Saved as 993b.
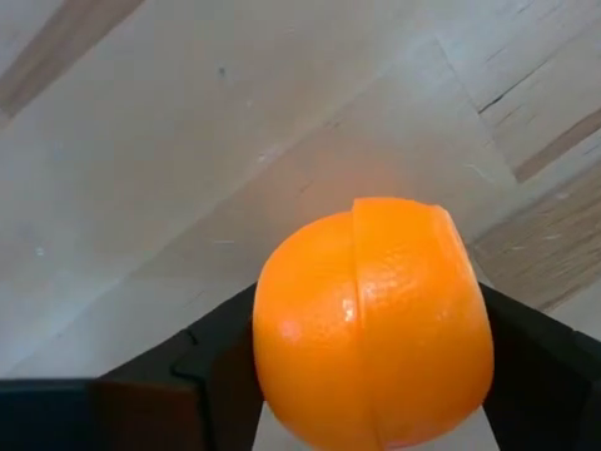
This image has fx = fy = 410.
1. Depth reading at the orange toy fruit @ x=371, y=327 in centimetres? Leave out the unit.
6.8
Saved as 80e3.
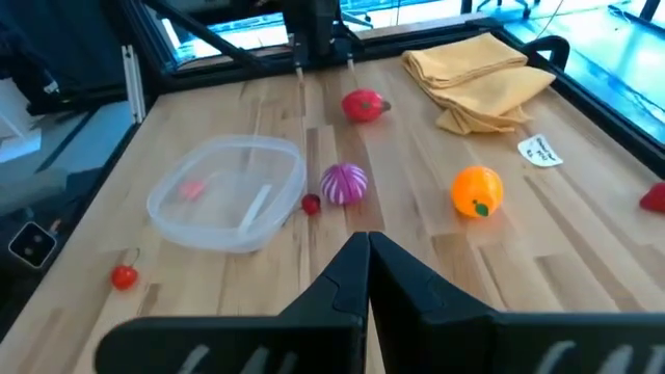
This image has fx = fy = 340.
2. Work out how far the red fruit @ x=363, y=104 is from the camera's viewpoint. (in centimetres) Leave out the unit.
52.7
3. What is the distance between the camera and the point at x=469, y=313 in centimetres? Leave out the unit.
5.9
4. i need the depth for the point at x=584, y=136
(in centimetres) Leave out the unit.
45.9
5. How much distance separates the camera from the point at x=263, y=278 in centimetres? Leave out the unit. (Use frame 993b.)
8.4
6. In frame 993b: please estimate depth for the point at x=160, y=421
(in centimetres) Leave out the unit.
4.8
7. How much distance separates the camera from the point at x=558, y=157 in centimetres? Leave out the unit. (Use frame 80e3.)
43.4
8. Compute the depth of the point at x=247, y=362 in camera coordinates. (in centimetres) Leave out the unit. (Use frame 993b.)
7.8
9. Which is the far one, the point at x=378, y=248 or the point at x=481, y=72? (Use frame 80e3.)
point at x=481, y=72
